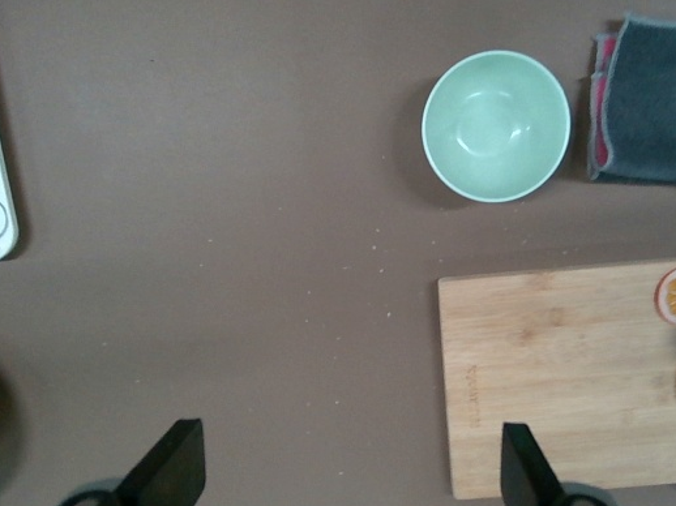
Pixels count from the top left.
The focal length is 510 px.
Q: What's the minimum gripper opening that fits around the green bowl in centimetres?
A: 11.9 cm
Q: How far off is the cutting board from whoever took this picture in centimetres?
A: 48.8 cm
